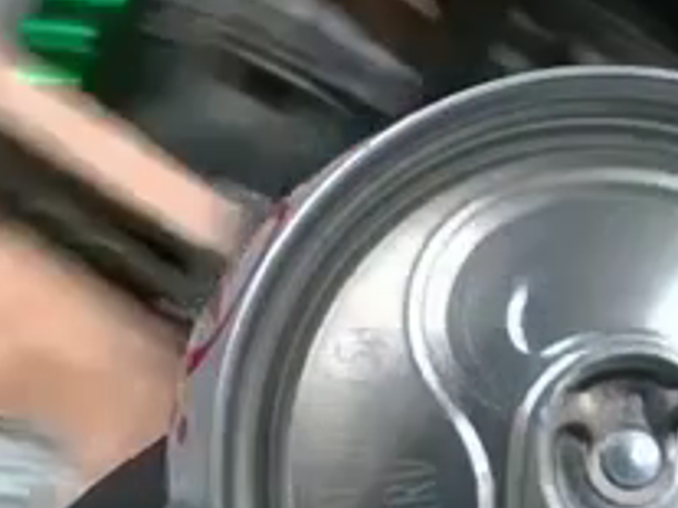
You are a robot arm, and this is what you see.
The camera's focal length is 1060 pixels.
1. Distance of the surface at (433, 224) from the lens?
8.3 centimeters or so.
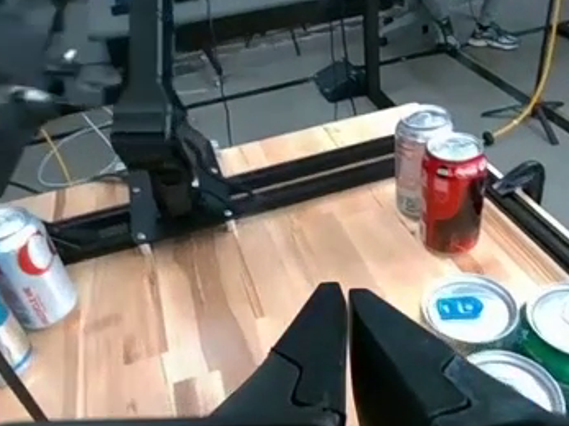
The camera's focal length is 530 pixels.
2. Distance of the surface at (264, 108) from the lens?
295.8 centimeters or so.
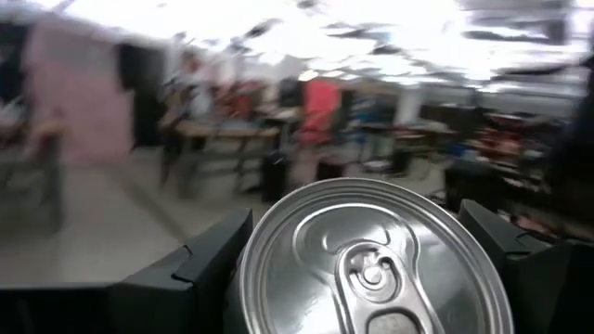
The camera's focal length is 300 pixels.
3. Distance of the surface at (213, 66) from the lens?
417.2 centimeters or so.
